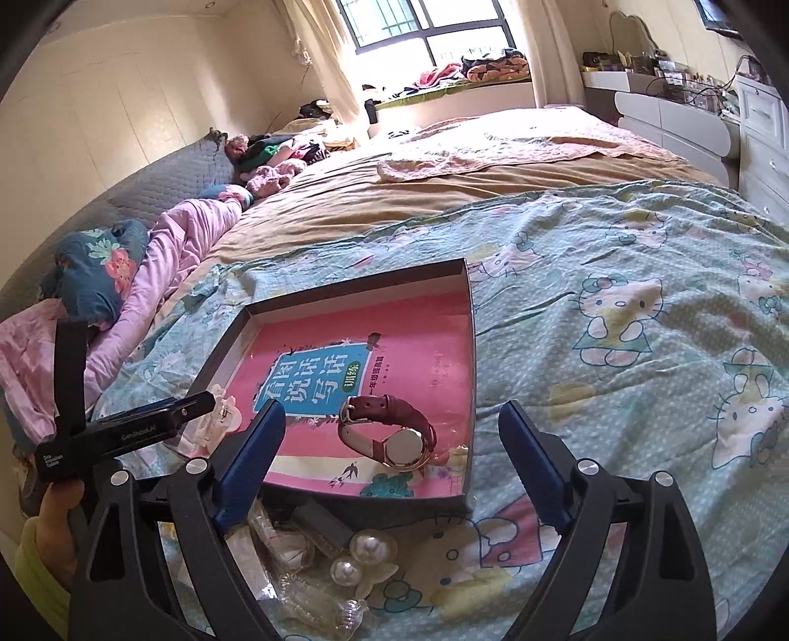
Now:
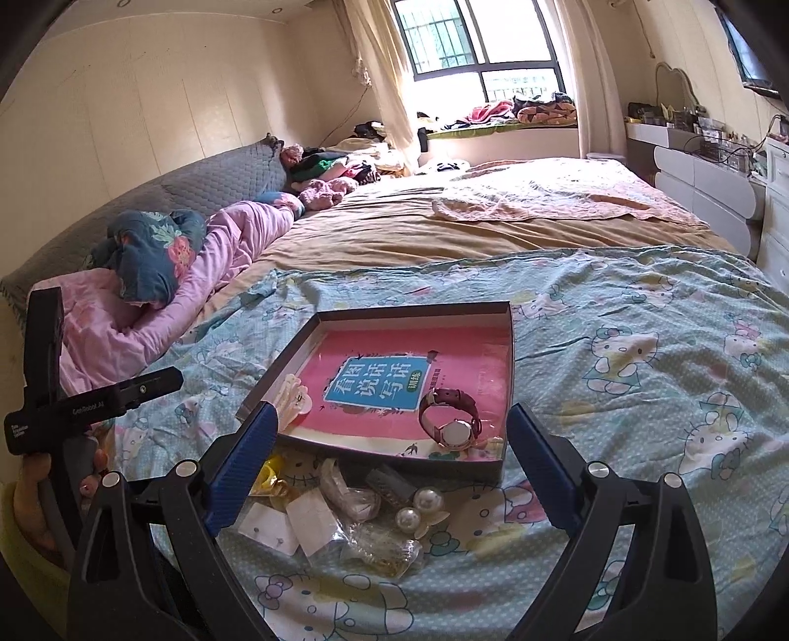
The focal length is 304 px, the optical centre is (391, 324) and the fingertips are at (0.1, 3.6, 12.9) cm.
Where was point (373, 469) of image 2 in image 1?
[298, 507]
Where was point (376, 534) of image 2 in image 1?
[312, 588]
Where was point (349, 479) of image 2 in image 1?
[275, 517]
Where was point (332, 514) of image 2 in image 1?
[259, 562]
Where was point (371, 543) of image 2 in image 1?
[308, 600]
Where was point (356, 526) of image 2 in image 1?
[289, 577]
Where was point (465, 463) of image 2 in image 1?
[410, 498]
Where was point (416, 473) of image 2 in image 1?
[355, 505]
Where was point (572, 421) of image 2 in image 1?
[565, 413]
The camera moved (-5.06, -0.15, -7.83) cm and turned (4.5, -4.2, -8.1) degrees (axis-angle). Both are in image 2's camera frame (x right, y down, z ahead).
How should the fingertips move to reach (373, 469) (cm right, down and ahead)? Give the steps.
Match in image 1: (298, 507)
Lens distortion: too large to triangulate
Estimated depth: about 23.9 cm
Right of the camera: about -1.5 cm
Down from the camera: about 12.5 cm
Offset = (right, down, depth) - fingertips = (-1.5, 12.5, 23.9) - (0.1, 3.6, 12.9) = (-1.6, 8.9, 11.0) cm
Between the fingers? no
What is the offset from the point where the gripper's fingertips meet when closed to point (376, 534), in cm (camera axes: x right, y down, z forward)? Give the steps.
Match in image 1: (312, 588)
Lens distortion: too large to triangulate
Estimated depth: about 19.6 cm
Right of the camera: about -1.2 cm
Down from the camera: about 16.5 cm
Offset = (right, down, depth) - fingertips = (-1.2, 16.5, 19.6) - (0.1, 3.6, 12.9) = (-1.3, 12.9, 6.7) cm
Between the fingers? no
